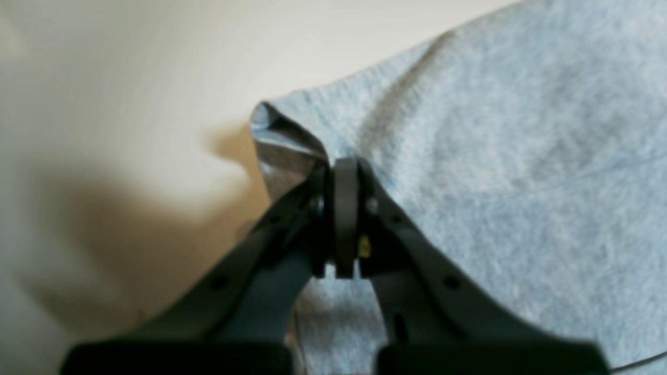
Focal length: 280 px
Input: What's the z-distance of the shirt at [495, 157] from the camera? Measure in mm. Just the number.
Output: 127
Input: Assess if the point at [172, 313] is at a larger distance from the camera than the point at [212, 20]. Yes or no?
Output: No
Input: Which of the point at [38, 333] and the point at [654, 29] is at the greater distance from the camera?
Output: point at [38, 333]
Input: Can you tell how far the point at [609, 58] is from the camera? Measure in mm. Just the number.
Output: 114
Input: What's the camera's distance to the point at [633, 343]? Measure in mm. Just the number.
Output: 122
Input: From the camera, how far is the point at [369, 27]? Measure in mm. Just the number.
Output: 132
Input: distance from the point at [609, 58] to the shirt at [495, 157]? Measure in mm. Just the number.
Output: 58
